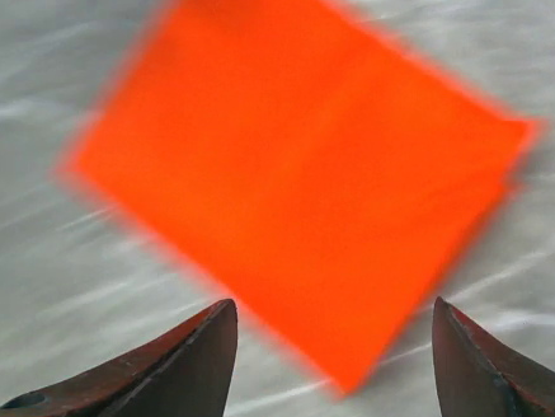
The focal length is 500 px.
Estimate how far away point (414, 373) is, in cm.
31.1
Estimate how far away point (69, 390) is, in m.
0.082
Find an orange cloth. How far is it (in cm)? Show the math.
Pixel: (305, 160)
Opposite edges: (141, 50), (448, 265)
Size in the image = √((448 − 141)² + (265 − 50)²) = 375 px
Real size ≈ 24.9 cm
Depth = focal length × real size / size in the image = 500 × 24.9 / 375 = 33.2 cm
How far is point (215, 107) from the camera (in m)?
0.324
